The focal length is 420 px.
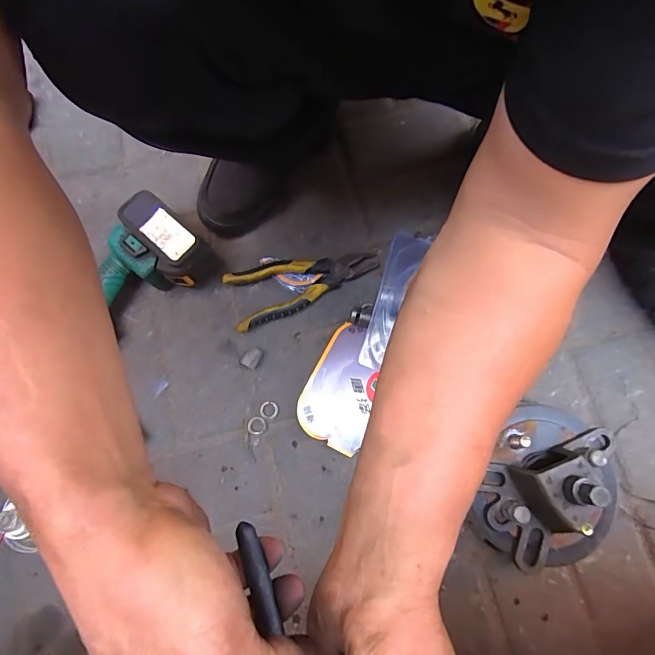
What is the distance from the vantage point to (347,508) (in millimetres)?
245

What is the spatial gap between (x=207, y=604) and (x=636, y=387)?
57.3cm

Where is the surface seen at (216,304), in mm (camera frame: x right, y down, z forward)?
(-143, -30, 548)

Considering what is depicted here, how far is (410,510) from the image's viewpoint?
0.729ft

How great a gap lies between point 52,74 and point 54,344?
163 millimetres

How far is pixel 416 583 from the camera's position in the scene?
210 millimetres

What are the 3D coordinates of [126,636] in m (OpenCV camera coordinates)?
(-0.068, 0.104, 0.144)

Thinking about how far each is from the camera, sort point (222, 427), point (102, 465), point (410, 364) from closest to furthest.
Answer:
point (102, 465), point (410, 364), point (222, 427)

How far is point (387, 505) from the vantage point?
0.226 m

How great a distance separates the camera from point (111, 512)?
0.160 meters

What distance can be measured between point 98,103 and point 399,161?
0.435 metres

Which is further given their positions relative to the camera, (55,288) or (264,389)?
(264,389)

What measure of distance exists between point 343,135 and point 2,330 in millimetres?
533

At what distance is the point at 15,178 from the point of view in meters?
0.197

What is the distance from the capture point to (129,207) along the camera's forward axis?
0.492 metres

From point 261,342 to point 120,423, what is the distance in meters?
0.343

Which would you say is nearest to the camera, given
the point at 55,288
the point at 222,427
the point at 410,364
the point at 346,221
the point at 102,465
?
the point at 102,465

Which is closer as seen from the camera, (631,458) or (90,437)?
(90,437)

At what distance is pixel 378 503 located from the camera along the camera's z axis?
0.752ft

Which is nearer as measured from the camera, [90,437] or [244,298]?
[90,437]

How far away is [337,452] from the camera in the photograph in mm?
510

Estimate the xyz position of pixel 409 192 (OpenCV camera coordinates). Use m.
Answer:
(0.113, -0.186, 0.585)

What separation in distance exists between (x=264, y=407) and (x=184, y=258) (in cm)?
19.8
